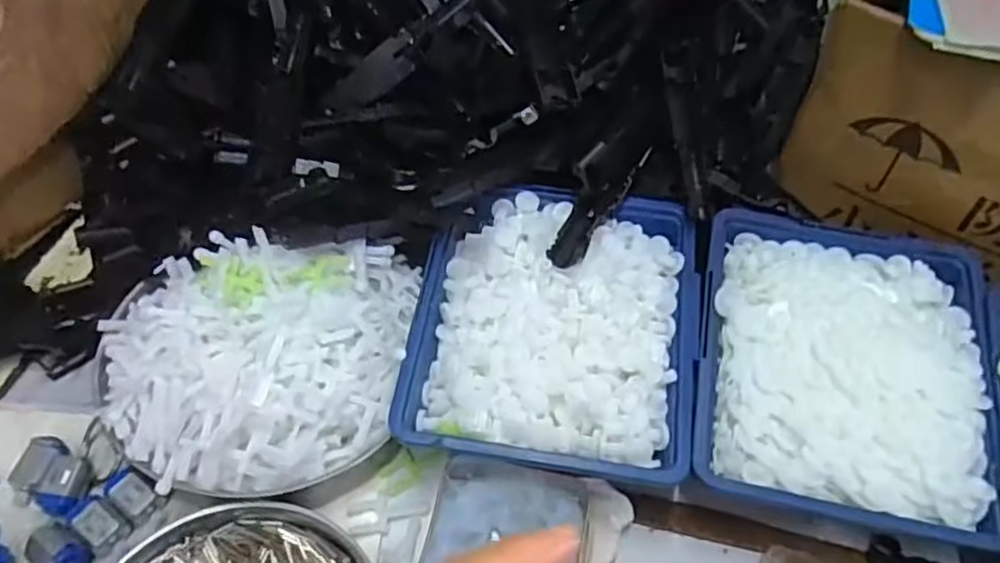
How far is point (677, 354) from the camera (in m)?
0.350
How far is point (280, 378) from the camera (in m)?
0.335
